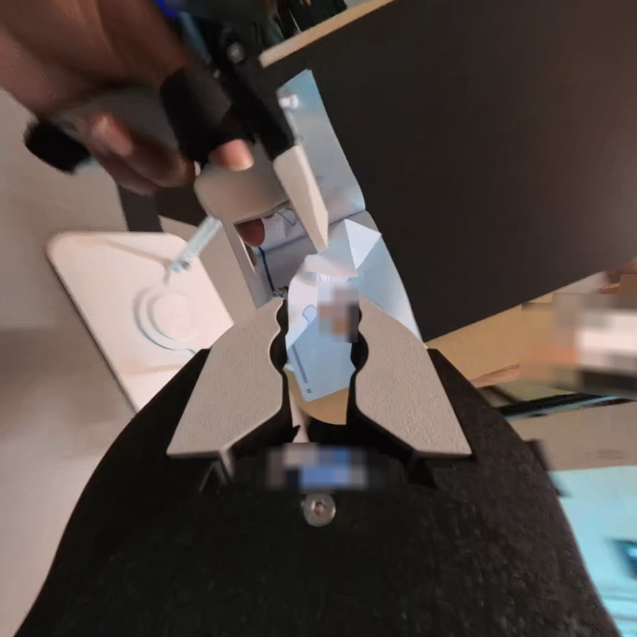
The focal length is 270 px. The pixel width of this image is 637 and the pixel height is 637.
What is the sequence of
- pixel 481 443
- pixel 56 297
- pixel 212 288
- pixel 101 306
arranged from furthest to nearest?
pixel 212 288, pixel 101 306, pixel 56 297, pixel 481 443

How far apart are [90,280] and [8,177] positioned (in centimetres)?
11.5

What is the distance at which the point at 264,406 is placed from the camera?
7.3 centimetres

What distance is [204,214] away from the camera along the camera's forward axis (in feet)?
1.507

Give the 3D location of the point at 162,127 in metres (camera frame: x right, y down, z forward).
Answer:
(-0.075, -0.092, 0.130)

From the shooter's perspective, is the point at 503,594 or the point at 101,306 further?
the point at 101,306

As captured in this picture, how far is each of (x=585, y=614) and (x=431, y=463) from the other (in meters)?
0.028

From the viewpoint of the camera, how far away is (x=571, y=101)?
22.4 centimetres

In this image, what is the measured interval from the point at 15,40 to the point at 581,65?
1.229ft

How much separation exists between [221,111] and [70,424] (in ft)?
0.896

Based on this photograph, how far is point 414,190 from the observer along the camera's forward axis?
224mm

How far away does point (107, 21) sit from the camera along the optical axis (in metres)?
0.098

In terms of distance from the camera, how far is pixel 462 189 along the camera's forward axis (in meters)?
0.222

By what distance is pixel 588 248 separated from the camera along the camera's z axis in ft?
0.693

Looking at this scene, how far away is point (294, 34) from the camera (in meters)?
2.944

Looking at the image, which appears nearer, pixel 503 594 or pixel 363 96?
pixel 503 594

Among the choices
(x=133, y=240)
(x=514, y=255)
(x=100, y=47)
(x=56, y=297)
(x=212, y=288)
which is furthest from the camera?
(x=212, y=288)

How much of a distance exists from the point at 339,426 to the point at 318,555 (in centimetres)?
45.9

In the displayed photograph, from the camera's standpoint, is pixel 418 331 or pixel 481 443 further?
pixel 418 331

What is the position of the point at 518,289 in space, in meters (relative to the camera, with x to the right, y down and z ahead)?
(0.158, -0.023, 0.212)

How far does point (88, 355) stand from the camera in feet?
0.847

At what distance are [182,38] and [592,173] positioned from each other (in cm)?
29.6

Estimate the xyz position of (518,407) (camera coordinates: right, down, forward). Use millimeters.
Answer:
(797, 356, 1073)
